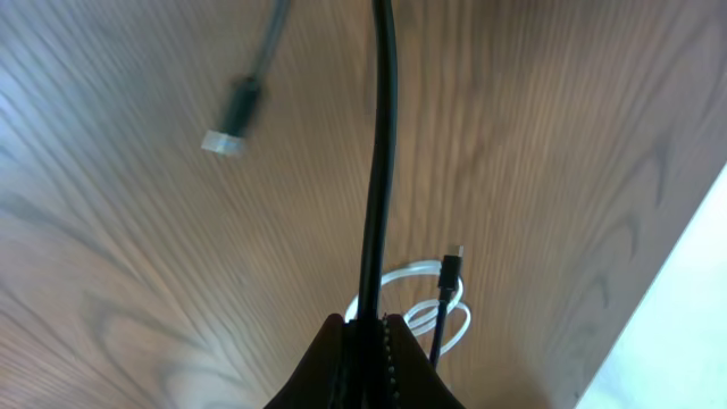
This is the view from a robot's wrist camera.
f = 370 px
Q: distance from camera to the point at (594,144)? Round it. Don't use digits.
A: thirty centimetres
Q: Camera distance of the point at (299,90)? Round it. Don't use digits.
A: twenty centimetres
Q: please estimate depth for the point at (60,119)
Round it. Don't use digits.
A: eighteen centimetres
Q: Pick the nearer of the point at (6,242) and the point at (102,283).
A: the point at (6,242)
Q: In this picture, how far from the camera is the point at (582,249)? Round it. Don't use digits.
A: forty centimetres
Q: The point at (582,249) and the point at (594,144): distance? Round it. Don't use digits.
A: fifteen centimetres
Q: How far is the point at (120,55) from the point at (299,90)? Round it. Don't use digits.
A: eight centimetres
